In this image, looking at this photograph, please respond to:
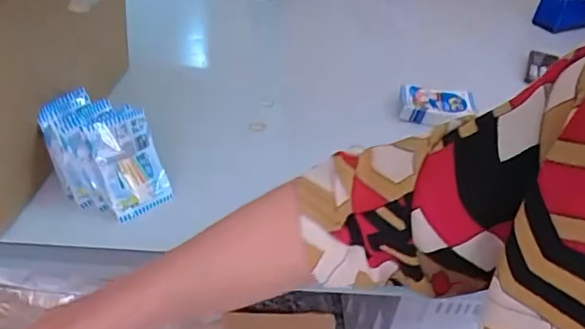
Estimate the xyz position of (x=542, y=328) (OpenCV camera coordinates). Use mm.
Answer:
(118, 78, 255)

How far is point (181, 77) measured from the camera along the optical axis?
1.35 m

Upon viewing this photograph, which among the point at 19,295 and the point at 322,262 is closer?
the point at 322,262

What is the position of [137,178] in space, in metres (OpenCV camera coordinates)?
(-0.163, 0.014, 0.564)

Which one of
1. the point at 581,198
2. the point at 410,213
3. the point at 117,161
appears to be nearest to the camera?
the point at 581,198

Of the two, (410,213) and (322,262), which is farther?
(322,262)

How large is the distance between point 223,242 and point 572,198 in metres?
0.21

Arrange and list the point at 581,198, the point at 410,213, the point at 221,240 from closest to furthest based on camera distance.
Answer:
the point at 581,198, the point at 410,213, the point at 221,240

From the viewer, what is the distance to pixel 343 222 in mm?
357

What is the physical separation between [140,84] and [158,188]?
0.77m

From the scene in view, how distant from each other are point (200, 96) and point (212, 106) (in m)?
0.07

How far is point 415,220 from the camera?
0.31 meters

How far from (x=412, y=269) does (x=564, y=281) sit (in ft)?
0.37

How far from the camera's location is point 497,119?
28.1cm

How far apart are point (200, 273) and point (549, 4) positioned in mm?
1164

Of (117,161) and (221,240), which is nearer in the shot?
(221,240)

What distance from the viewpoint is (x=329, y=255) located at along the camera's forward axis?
35.6 centimetres

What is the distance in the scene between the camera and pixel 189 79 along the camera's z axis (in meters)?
1.38

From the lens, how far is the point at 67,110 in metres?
0.55

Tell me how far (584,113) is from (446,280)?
172 millimetres

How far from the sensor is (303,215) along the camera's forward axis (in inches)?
14.21

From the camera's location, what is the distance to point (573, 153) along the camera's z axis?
22.8 cm

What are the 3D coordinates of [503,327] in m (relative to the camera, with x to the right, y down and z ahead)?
(0.107, 0.083, 0.273)
